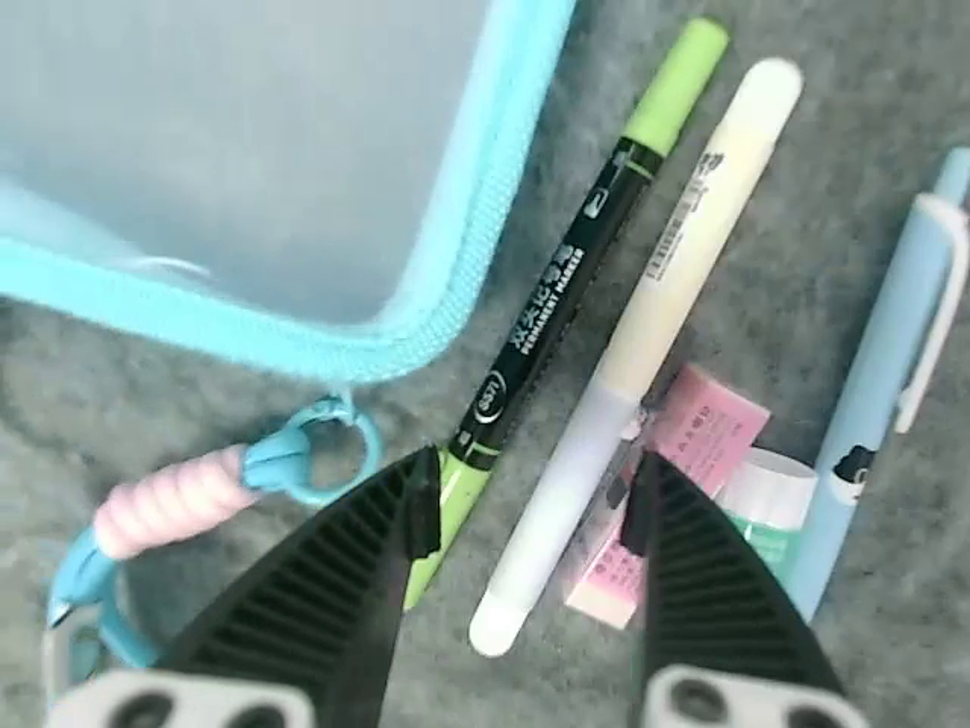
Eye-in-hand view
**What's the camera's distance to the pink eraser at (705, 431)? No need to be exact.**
14 cm

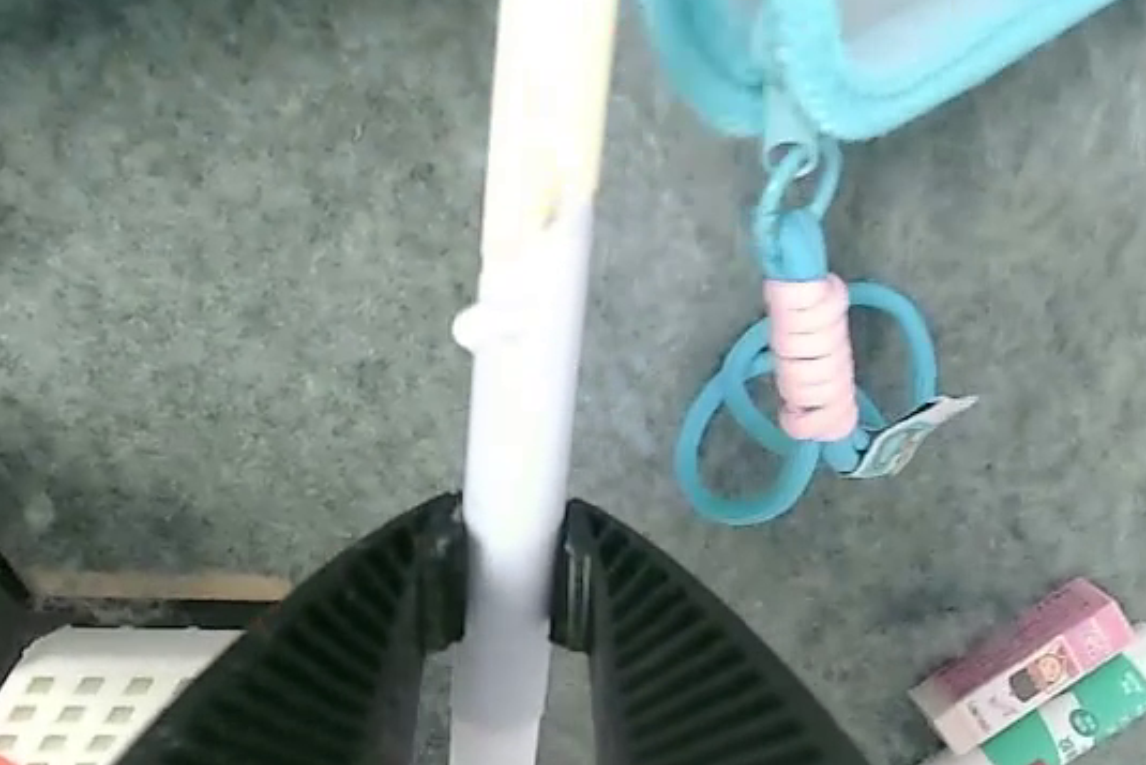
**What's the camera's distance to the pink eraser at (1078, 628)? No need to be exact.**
26 cm

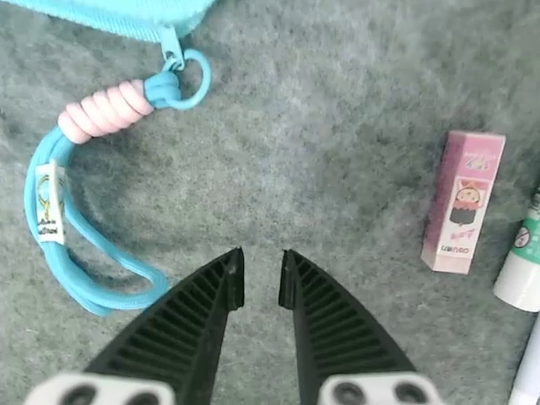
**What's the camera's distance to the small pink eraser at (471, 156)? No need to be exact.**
15 cm

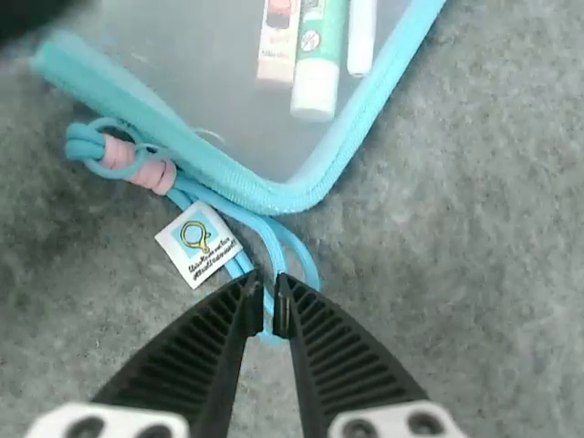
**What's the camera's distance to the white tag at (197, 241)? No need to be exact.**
19 cm

